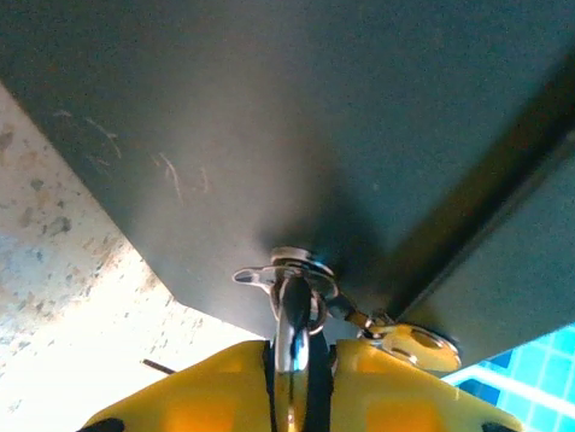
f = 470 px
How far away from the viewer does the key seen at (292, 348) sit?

approx. 2.7 inches

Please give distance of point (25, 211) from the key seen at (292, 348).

approx. 1.8 inches

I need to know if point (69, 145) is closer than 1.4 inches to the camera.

no

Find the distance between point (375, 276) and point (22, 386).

approx. 2.7 inches

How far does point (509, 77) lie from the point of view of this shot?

approx. 1.5 inches

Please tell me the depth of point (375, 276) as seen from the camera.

approx. 3.1 inches

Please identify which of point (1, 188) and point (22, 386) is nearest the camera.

point (1, 188)

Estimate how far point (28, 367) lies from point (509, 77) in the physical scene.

approx. 3.7 inches

